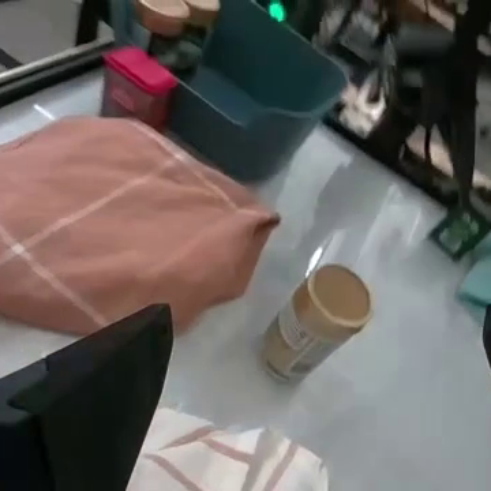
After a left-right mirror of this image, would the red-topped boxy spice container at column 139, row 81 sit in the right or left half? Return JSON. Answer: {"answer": "right"}
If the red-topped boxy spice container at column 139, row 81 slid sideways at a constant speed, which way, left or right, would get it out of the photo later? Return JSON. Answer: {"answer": "right"}
